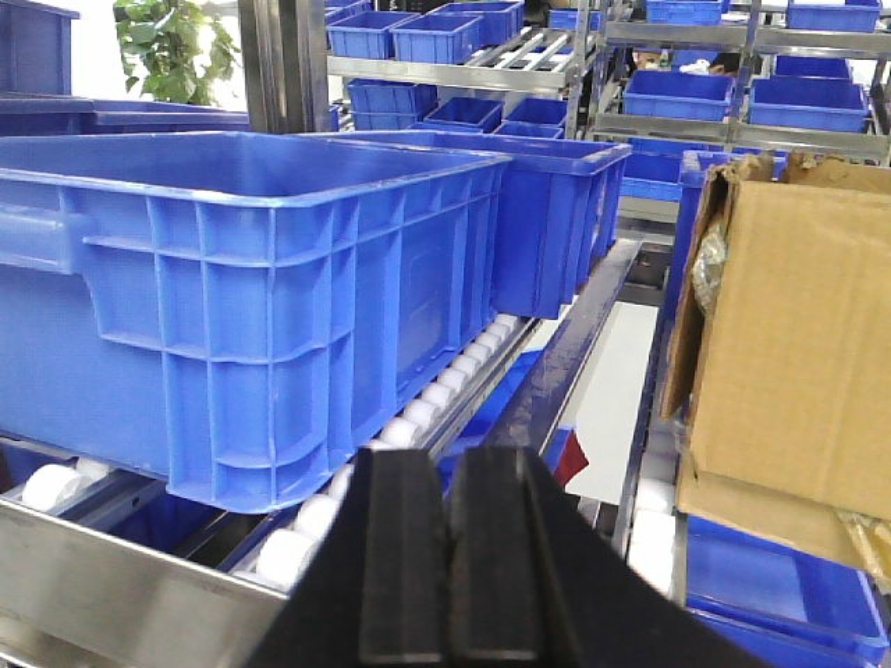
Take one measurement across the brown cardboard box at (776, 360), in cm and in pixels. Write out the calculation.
Real span ≈ 19.1 cm
Edges: (776, 184), (776, 537)
Apparent span = 537 - 184 = 353 px
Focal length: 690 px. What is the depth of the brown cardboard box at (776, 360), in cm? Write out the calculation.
Depth = focal length · real span / apparent span = 690 · 19.1 / 353 = 37.3 cm
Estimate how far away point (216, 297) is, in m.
0.327
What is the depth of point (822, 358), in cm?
34.2
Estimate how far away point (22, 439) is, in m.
0.411
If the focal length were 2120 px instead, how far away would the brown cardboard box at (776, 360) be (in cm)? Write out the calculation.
Depth = focal length · real span / apparent span = 2120 · 19.1 / 353 = 114.7 cm
